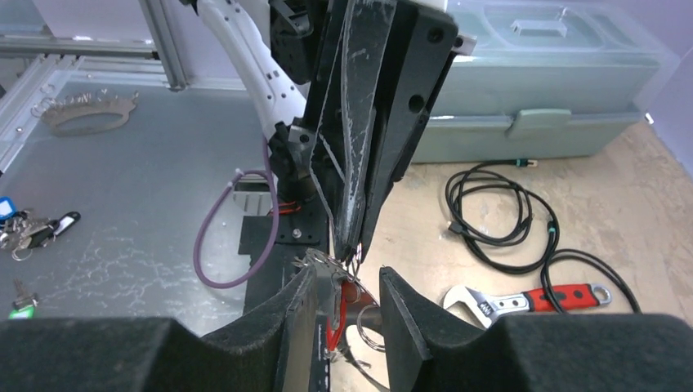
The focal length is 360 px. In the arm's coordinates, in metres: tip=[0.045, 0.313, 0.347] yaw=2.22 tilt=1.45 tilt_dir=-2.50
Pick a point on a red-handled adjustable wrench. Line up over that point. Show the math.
Red-handled adjustable wrench: pixel (489, 306)
Going straight down, the gripper lands at: (327, 391)
Error right in the picture ~ 0.216 m
Error up in the picture ~ 0.105 m
Picture right, in the arm's axes = (cos(yaw), sin(yaw)) = (cos(2.22), sin(2.22)) = (-0.605, 0.797)
Picture up, in the arm's axes = (-sin(yaw), cos(yaw)) = (-0.797, -0.605)
Move = error right * picture right + error up * picture up = 0.216 * (-0.605, 0.797) + 0.105 * (-0.797, -0.605) = (-0.214, 0.109) m
New position = tip + move = (0.045, 0.313) + (-0.214, 0.109) = (-0.169, 0.422) m
Distance to move = sqrt((-0.214)**2 + 0.109**2) = 0.240 m
Lined up before the move (within 0.02 m)? 0.240 >= 0.02, so no
